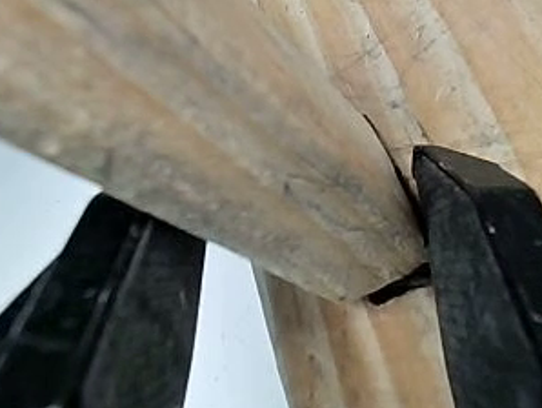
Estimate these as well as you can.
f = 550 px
How far does pixel x=444, y=8 lie from the point of view of this shot? A rough figure will do. Say it as you would aloud. Answer: Five inches.
How far does pixel x=353, y=201 lie from the point of view of this shot? A rough figure will do. Say it as you would aloud. Answer: Three inches.
How far does pixel x=153, y=290 lie from the point of view of this shot? A rough figure will do. Say it as you would aloud. Answer: Three inches.
How far does pixel x=446, y=130 lie from the point of view of this shot? A rough figure will do. Say it as you would aloud. Answer: Four inches.
How far does pixel x=464, y=13 lie from the point of view of this shot? A rough figure will do. Say it as you would aloud. Answer: Five inches.
